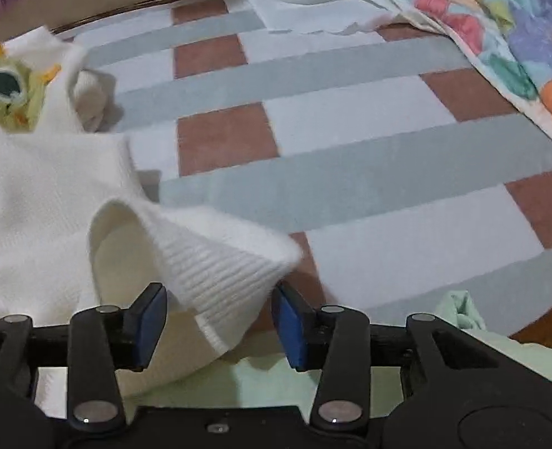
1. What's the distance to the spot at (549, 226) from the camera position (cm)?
22.3 cm
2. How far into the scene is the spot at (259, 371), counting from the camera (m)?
0.171 m
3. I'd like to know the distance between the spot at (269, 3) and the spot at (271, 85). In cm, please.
17.4 cm
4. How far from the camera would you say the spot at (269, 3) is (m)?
0.442 m
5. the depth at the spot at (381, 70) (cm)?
34.3 cm
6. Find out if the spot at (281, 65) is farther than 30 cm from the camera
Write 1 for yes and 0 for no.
1
